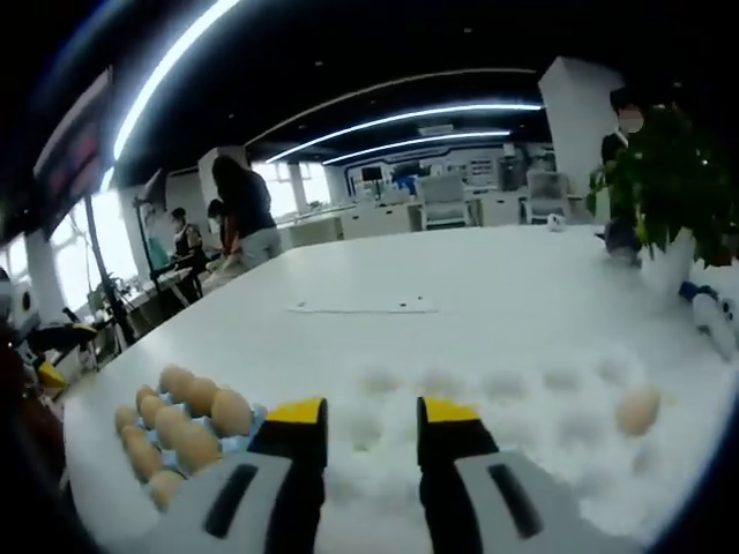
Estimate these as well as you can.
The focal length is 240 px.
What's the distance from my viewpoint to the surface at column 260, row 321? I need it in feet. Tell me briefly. About 1.4 feet from the camera.
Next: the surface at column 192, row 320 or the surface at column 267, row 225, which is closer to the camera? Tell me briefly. The surface at column 192, row 320.
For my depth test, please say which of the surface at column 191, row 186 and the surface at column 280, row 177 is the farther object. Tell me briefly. The surface at column 280, row 177, I'd say.
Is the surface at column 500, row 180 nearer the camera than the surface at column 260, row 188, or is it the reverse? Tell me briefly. Going with the surface at column 260, row 188.
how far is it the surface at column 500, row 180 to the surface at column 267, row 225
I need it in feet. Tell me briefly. Roughly 8.9 feet.
